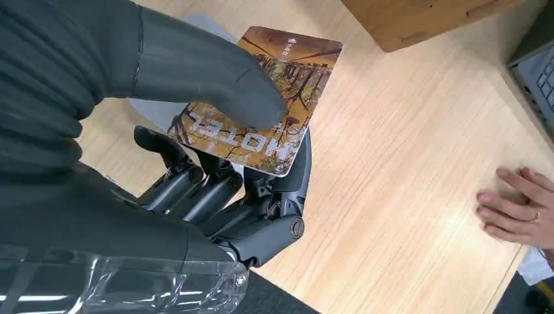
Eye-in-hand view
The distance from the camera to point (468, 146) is 338 mm.
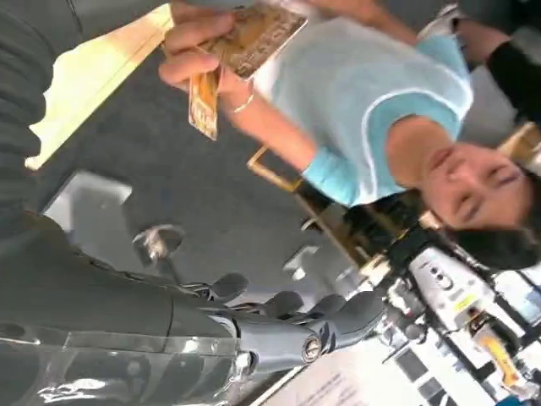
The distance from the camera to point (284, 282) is 3883 mm.
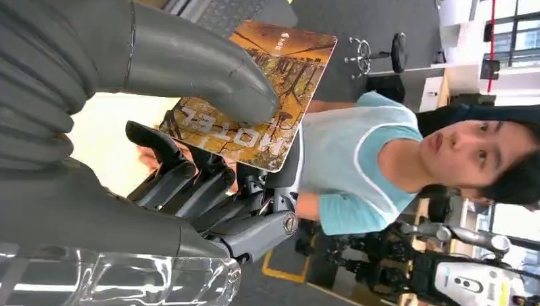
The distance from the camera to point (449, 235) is 1855 mm.
